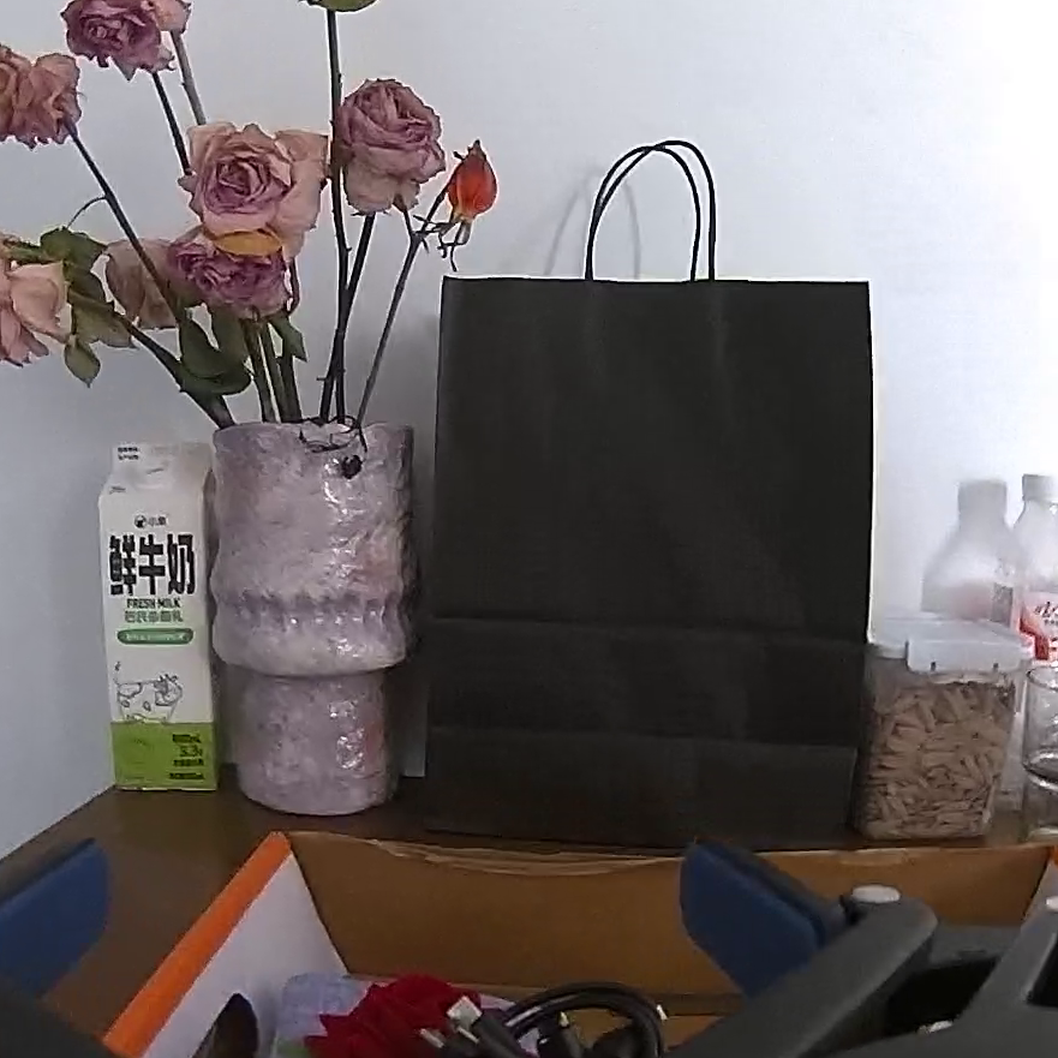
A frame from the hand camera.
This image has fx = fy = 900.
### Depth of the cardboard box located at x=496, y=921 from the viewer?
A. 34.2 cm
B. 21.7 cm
A

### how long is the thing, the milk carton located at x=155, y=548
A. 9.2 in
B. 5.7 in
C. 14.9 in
A

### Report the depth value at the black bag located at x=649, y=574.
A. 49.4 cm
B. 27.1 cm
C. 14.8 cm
A

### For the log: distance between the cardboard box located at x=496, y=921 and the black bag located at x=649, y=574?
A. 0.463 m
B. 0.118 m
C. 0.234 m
C

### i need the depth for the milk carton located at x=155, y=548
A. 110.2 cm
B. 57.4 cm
B

